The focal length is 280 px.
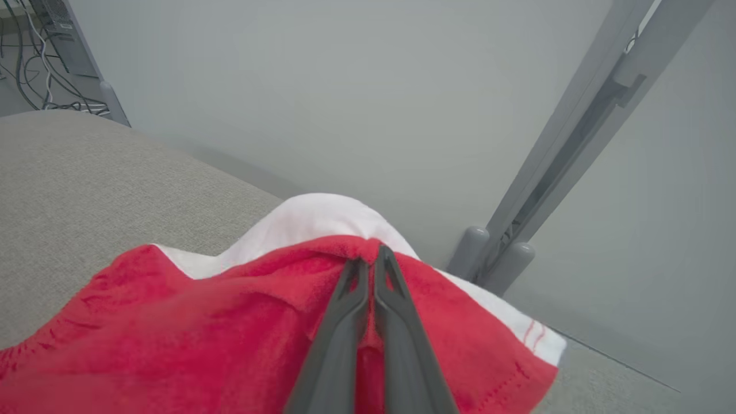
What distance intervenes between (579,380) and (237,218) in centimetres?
26.8

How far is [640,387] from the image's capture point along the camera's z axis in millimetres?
175

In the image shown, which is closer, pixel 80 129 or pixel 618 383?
pixel 618 383

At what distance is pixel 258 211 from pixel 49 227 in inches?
5.96

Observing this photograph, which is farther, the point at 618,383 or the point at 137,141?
the point at 137,141

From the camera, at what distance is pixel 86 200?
226 millimetres

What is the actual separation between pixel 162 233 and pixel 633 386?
345 mm

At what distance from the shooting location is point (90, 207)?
8.74 inches

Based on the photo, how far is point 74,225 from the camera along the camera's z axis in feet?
0.678

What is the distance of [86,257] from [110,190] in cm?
7.9

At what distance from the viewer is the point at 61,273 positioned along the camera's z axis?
0.178m

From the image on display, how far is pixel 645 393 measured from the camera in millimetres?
172

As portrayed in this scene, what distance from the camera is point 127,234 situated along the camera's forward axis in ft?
0.674

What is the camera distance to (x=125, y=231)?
0.681 feet

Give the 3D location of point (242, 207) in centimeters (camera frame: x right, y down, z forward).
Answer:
(-10.7, -1.8, 24.2)

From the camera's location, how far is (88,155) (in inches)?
10.77

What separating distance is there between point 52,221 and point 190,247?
0.379ft

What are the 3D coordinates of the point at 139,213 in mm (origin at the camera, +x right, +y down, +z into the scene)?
(-181, -12, 222)

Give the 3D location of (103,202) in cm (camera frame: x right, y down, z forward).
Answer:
(-21.8, -2.2, 22.7)

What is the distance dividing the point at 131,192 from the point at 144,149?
0.080 metres
